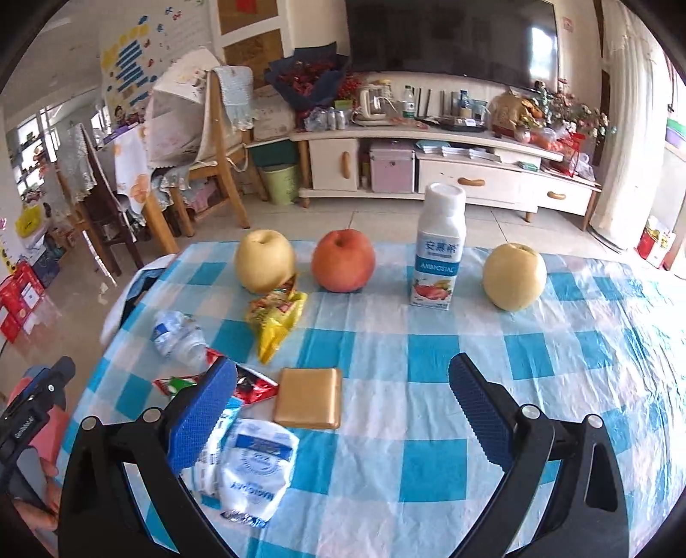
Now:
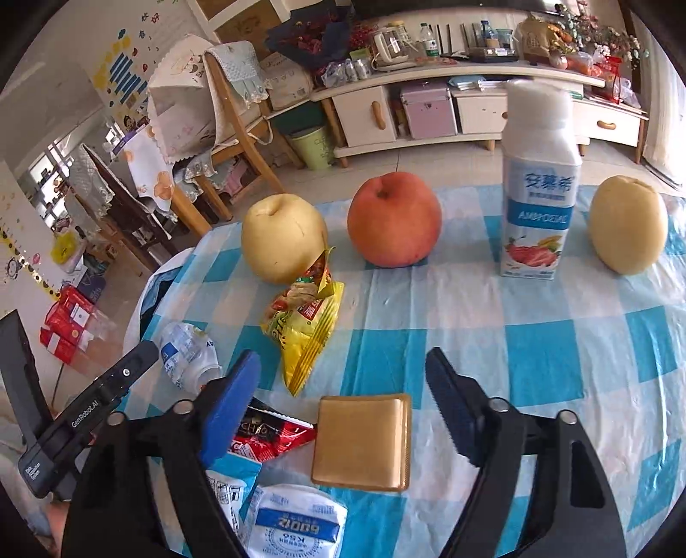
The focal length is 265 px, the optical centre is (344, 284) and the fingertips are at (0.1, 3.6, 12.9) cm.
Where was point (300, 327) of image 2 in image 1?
[276, 317]
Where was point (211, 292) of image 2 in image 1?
[195, 292]
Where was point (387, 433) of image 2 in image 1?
[326, 389]
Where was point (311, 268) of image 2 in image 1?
[285, 283]
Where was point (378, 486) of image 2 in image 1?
[319, 424]
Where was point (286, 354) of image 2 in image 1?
[263, 335]
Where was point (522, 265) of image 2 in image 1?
[424, 298]
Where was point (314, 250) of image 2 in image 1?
[287, 273]
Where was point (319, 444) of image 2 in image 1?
[279, 398]
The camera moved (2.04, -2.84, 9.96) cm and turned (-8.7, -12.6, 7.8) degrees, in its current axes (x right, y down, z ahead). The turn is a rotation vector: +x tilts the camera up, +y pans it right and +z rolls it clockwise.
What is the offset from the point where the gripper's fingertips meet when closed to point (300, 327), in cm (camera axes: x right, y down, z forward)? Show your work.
In image 1: (276, 317)
Lens distortion: small
Without the rotation = (276, 317) rotated by (8.7, 12.6, -7.8) degrees = (338, 281)
Shift in y = 281 - 327 = -46 px
Pixels from centre = 281 - 284 = -3 px
Depth = (focal length × move down - pixels from centre × move ahead) / shift = (265 × (-2.84) - (-3) × 9.96) / (-46) = (-752.6 - (-29.88)) / (-46) = -722.72 / (-46) = 15.7 cm
Right of the camera = (x - centre x) × depth / focal length = (300 - 344) × 15.7 / 265 = -2.6 cm
Down from the camera = (y - centre y) × depth / focal length = (327 - 284) × 15.7 / 265 = 2.5 cm
Offset = (right, down, depth) - fingertips = (-2.6, 2.5, 15.7) - (0.1, 3.6, 12.9) = (-2.7, -1.1, 2.8) cm
Would closing now pinch that exact spot? no
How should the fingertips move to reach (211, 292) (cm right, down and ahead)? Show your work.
In image 1: (195, 292)
Lens distortion: too large to triangulate
Depth ≈ 29.1 cm
Right of the camera ≈ -16.2 cm
Down from the camera ≈ 1.0 cm
Offset = (right, down, depth) - fingertips = (-16.2, 1.0, 29.1) - (0.1, 3.6, 12.9) = (-16.3, -2.6, 16.2) cm
Would closing now pinch that exact spot? no
